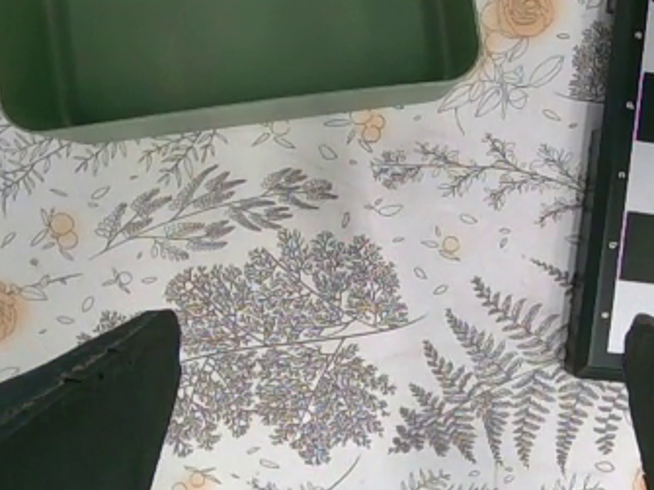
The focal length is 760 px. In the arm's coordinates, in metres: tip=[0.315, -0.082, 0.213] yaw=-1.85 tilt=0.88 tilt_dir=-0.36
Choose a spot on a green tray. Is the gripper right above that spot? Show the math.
Green tray: at (200, 47)
Spot straight below the gripper: (361, 276)
Error right in the picture ≈ -0.074 m
Error up in the picture ≈ 0.103 m
Picture right, in the arm's axes = (cos(yaw), sin(yaw)) = (cos(-1.85), sin(-1.85)) = (-0.276, -0.961)
Picture up, in the arm's axes = (-sin(yaw), cos(yaw)) = (0.961, -0.276)
Move = error right * picture right + error up * picture up = -0.074 * (-0.276, -0.961) + 0.103 * (0.961, -0.276) = (0.119, 0.043) m
Goal = tip + move = (0.315, -0.082) + (0.119, 0.043) = (0.434, -0.039) m
Distance to move = sqrt(0.119^2 + 0.043^2) = 0.127 m
Lined up (within 0.02 m)? 0.127 >= 0.02, so no
